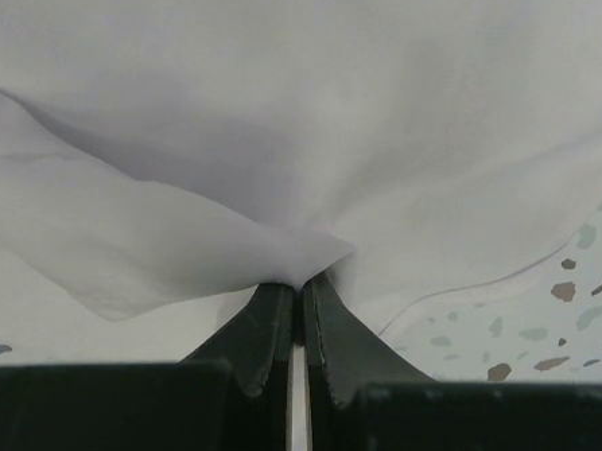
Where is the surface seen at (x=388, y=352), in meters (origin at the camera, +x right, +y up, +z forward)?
(0.014, -0.020, 0.086)

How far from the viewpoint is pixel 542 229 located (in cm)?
22.4

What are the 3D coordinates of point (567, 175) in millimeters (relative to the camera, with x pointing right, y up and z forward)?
(106, 20, 208)

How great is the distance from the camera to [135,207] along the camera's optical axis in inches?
6.68

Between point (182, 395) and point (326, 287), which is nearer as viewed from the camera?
point (182, 395)

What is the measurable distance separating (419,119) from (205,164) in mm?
76

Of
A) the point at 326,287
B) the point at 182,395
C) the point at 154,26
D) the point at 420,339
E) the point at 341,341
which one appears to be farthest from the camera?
the point at 420,339

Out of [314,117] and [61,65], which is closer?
[61,65]

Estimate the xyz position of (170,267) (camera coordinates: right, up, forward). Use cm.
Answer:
(-4.2, -1.3, 17.1)

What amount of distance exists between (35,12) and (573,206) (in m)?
0.209

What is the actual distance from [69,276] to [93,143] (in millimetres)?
47

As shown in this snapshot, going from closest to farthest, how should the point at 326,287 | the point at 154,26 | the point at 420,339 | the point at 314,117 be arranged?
the point at 326,287, the point at 154,26, the point at 314,117, the point at 420,339

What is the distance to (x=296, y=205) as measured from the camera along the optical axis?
0.646 ft

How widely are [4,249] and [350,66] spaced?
5.43 inches

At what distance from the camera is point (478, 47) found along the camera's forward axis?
170mm

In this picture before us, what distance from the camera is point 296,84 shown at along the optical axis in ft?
0.548

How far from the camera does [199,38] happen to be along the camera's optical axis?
6.00 inches

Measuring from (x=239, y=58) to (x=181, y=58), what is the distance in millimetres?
17

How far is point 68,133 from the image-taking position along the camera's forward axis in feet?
0.544

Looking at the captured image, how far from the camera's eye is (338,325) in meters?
0.094

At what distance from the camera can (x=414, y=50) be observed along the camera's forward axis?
16.7cm

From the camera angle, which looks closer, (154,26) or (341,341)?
(341,341)

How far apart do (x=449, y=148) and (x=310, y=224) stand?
0.059 meters
